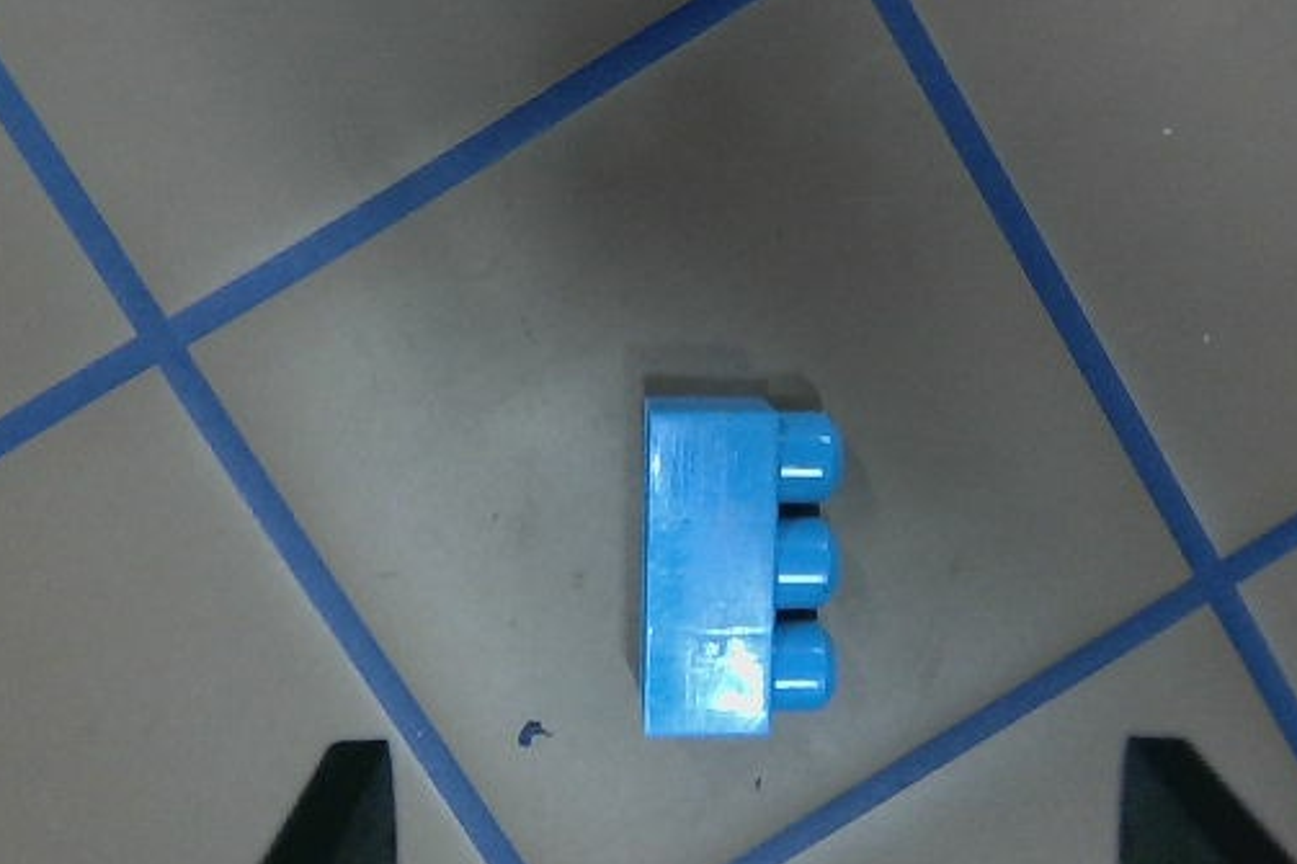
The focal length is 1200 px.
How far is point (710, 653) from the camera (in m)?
0.34
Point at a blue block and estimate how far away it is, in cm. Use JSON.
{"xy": [725, 566], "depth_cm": 34.1}
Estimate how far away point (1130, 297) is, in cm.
37.5
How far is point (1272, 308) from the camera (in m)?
0.38
